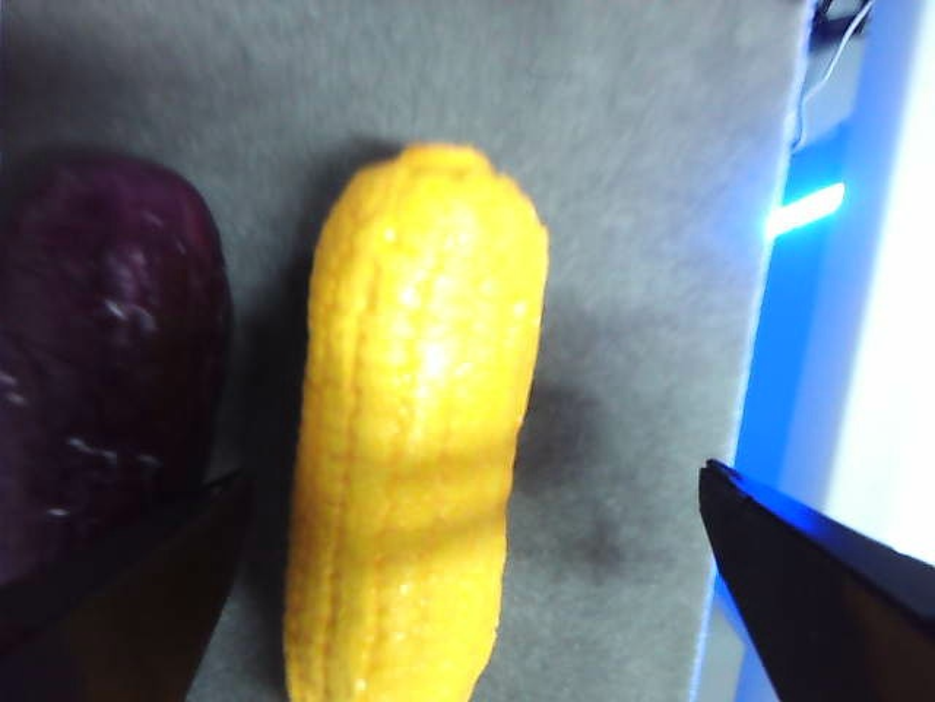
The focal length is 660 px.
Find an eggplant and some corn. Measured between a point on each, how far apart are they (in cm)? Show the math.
Eggplant: pixel (102, 367), depth ≈ 11.8 cm
Corn: pixel (411, 424), depth ≈ 11.3 cm
Difference across the image ≈ 5.6 cm
Depth difference = 11.8 − 11.3 = 0.5 cm
Straight-line distance = √(difference across the image² + depth difference²) = √(5.6² + 0.5²) = 5.6 cm
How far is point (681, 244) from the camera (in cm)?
15.6
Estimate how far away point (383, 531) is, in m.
0.100
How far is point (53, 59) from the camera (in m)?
0.144
